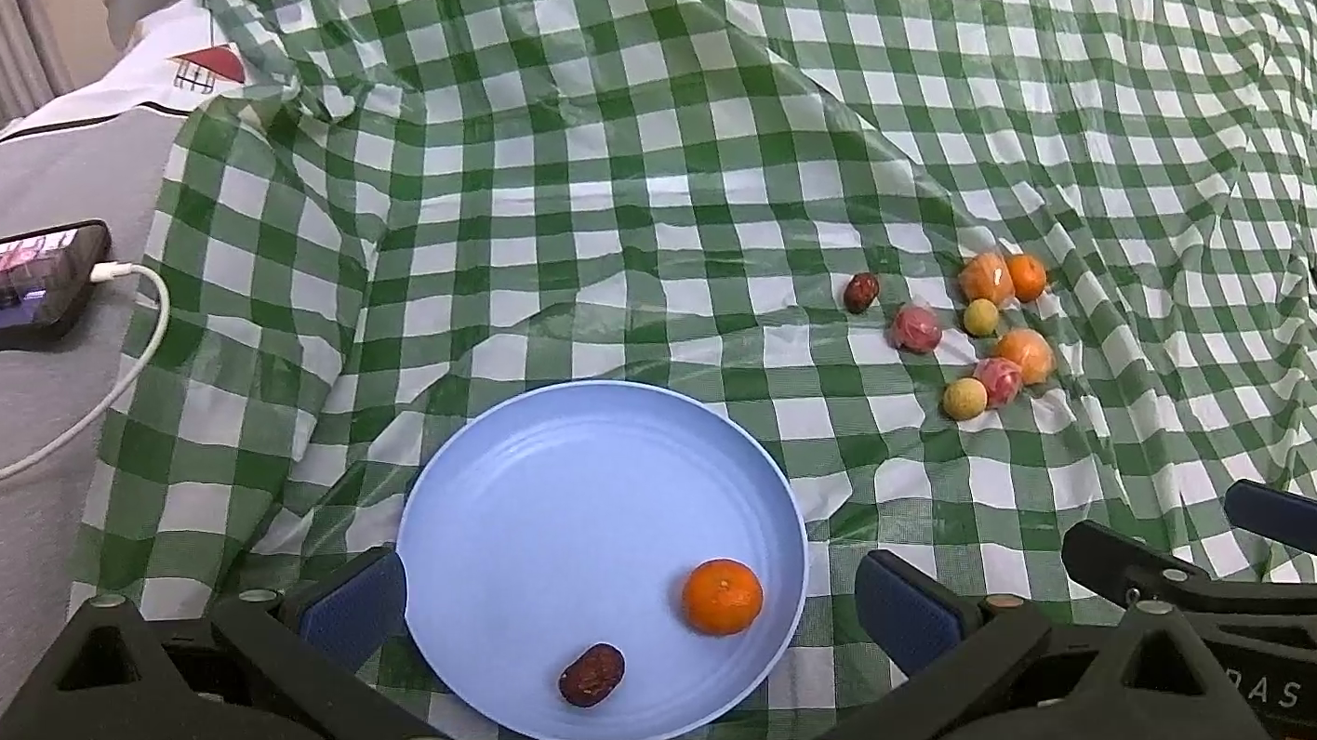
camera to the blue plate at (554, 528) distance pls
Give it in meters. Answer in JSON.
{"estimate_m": 0.345}
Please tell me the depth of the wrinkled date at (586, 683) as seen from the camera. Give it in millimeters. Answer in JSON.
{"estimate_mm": 280}
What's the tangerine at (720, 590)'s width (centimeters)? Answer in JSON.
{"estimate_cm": 3.7}
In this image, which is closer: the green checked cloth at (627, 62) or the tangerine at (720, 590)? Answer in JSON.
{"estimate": "tangerine"}
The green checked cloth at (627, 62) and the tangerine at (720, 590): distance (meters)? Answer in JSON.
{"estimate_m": 0.413}
